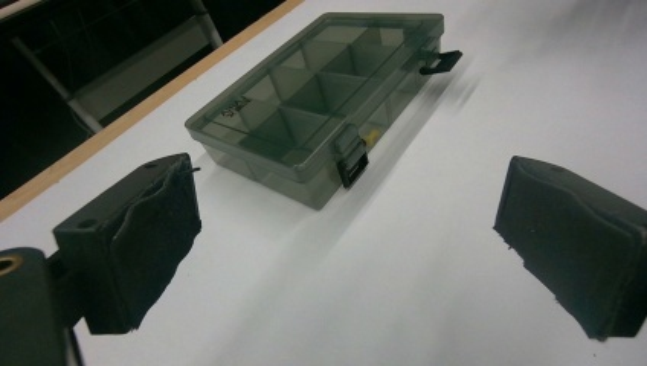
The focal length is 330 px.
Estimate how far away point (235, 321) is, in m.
0.189
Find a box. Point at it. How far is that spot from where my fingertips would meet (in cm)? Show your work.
Where the fingertips would meet: pixel (353, 201), depth ≈ 11.2 cm
Box: pixel (290, 128), depth ≈ 25.8 cm
Forward = object depth - fingertip depth = 25.8 - 11.2 = 14.6 cm
Right of the fingertips ≈ -3.5 cm
Down from the fingertips ≈ -4.8 cm
Straight-line distance = √(forward² + right² + down²) = √(14.6² + (-3.5)² + (-4.8)²) = 15.8 cm
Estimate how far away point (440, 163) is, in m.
0.228
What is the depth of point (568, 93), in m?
0.240
